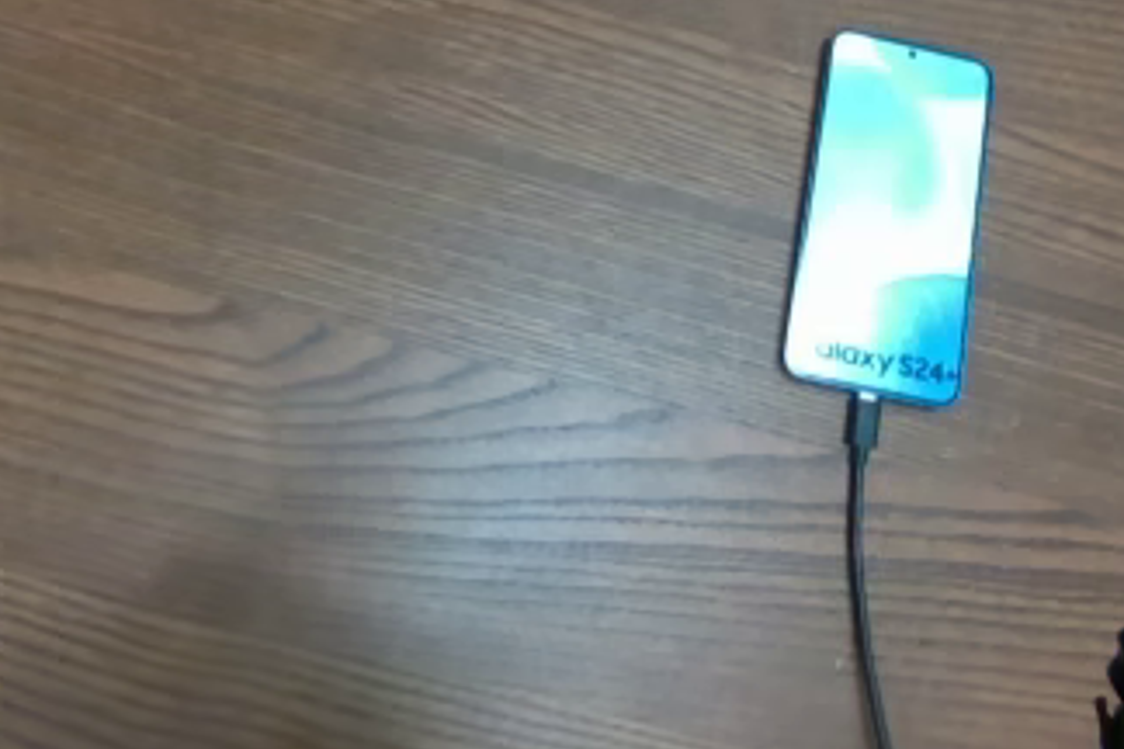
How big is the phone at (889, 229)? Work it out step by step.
Physical size ≈ 15.5 cm
Endpoints: (869, 394), (912, 46)
Size in pixels = sqrt((912 - 869)^2 + (394 - 46)^2) = 351 px
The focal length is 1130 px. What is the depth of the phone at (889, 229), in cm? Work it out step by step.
Depth = focal length * physical size / size in pixels = 1130 * 15.5 / 351 = 49.9 cm
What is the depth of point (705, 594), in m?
0.443
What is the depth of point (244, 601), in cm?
42.4
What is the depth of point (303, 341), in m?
0.447
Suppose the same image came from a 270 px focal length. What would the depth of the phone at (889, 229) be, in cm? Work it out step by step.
Depth = focal length * physical size / size in pixels = 270 * 15.5 / 351 = 11.9 cm
